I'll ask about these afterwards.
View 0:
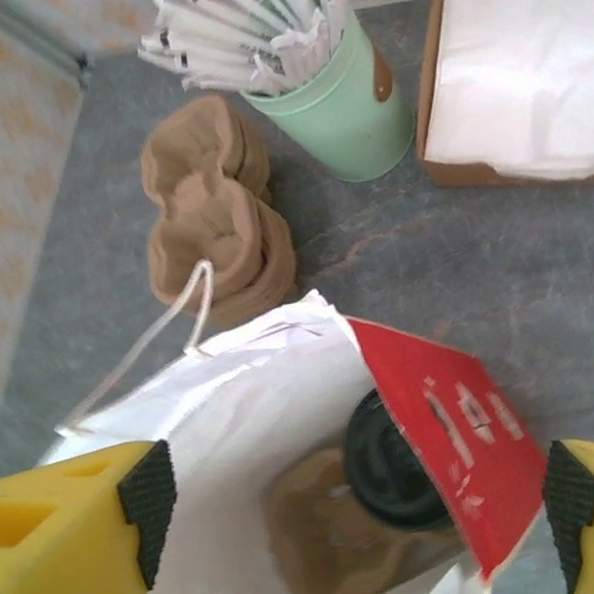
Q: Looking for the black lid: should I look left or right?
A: right
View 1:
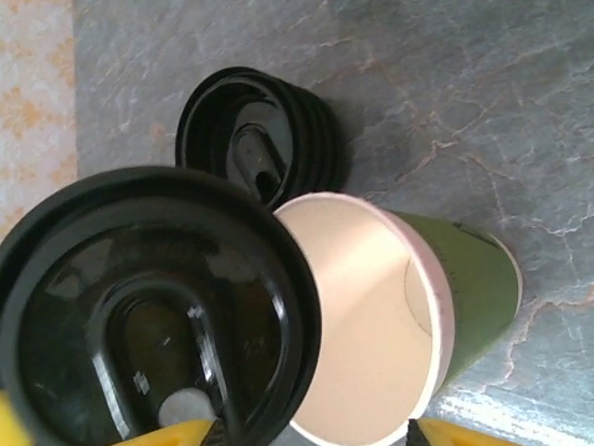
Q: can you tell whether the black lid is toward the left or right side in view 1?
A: left
